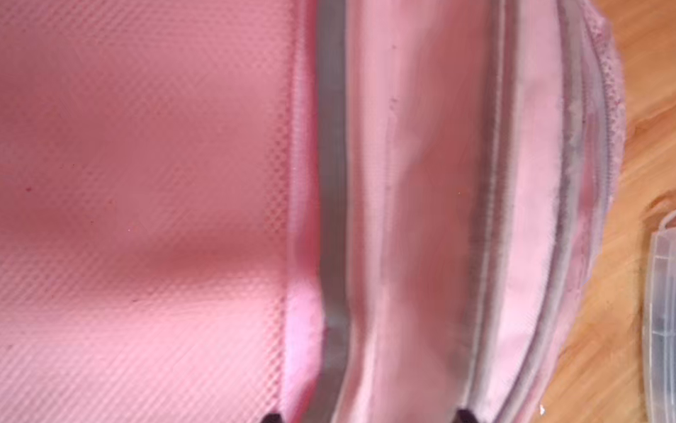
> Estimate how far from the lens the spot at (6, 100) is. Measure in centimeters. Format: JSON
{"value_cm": 12.7}
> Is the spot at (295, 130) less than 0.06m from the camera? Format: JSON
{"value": false}
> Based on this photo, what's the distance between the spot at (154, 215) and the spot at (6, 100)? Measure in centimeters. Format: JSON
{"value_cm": 4.6}
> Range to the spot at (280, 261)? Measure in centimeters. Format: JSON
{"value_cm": 13.7}
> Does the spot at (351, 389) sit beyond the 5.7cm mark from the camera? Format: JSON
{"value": true}
